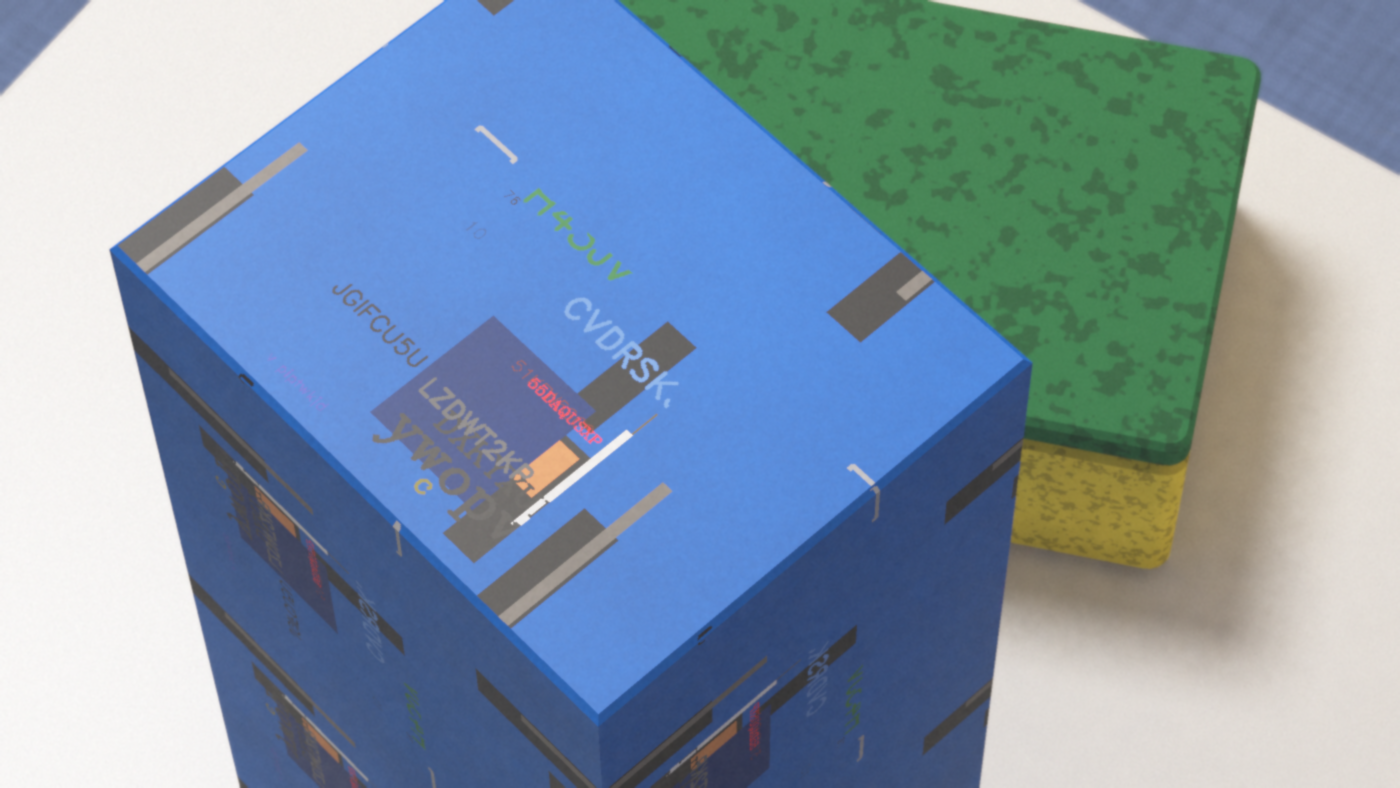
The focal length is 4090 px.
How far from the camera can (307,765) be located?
552 mm

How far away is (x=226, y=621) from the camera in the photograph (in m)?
0.536

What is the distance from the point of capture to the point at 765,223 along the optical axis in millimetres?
468

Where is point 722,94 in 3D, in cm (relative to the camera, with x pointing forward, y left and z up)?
(47.8, -0.3, 3.5)

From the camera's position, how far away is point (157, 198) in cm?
67.2

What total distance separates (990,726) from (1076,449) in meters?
0.046

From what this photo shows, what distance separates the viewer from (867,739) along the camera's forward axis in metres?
0.507

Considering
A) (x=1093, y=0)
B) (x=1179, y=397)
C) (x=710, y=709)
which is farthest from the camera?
(x=1093, y=0)

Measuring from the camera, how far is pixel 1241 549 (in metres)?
0.638

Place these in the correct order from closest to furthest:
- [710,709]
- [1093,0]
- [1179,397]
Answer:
[710,709] < [1179,397] < [1093,0]

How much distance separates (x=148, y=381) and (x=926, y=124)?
17.7cm

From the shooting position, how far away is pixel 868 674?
1.609 ft

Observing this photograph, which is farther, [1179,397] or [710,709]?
[1179,397]

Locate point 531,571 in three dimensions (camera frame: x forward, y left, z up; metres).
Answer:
(0.446, 0.018, -0.019)

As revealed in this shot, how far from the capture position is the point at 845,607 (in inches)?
18.45

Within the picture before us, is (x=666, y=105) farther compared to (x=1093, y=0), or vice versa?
(x=1093, y=0)

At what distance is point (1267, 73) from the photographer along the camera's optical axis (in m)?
1.748

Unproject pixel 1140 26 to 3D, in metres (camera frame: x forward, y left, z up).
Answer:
(1.761, -0.190, 0.158)

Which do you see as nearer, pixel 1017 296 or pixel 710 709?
pixel 710 709

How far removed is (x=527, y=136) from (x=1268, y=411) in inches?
8.27

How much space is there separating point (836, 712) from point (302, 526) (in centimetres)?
6.8

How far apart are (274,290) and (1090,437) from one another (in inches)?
6.93
